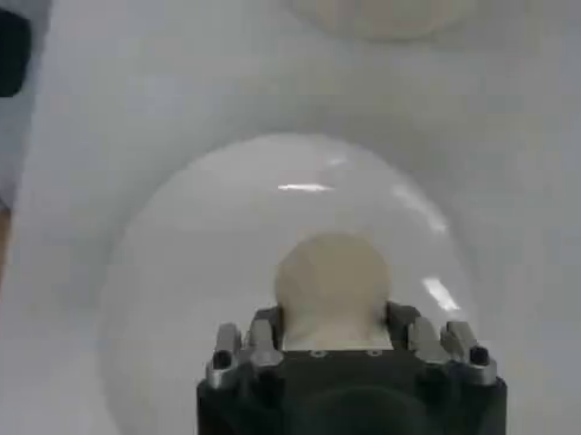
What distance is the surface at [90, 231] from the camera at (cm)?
32 centimetres
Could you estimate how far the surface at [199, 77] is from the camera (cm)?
35 centimetres
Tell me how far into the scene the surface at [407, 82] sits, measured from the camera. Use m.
0.38 metres
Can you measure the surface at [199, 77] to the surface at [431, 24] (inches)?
9 inches
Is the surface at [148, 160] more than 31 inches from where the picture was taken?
No
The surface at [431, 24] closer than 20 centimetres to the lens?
No
